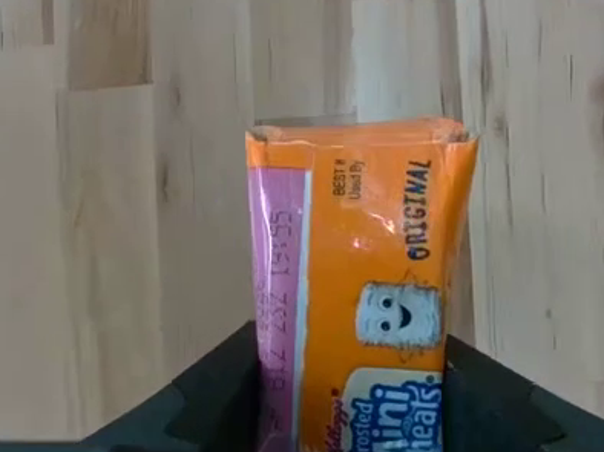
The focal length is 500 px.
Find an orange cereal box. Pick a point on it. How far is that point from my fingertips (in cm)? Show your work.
Where the fingertips would meet: pixel (343, 345), depth ~ 11.0 cm
Orange cereal box: pixel (361, 187), depth ~ 8.3 cm
Forward = object depth - fingertip depth = 8.3 - 11.0 = -2.7 cm
Right of the fingertips ~ 0.0 cm
Down from the fingertips ~ -3.1 cm
Straight-line distance = sqrt(forward**2 + right**2 + down**2) = sqrt((-2.7)**2 + 0.0**2 + (-3.1)**2) = 4.1 cm
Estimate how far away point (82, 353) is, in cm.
21.5
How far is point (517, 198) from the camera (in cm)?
20.7
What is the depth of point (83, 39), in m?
0.218
